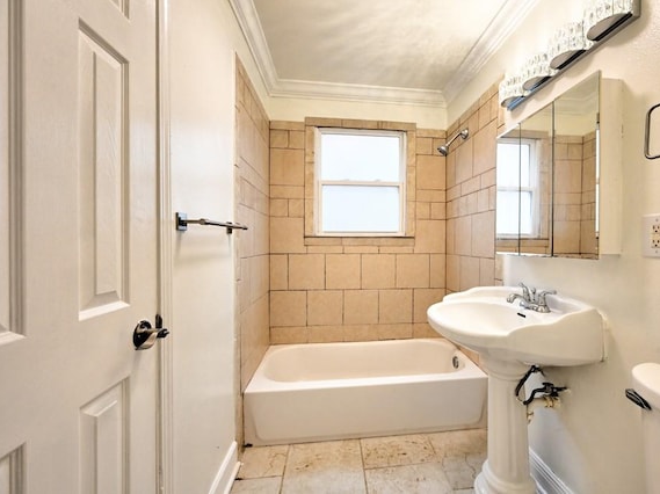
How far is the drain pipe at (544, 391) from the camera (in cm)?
131.8
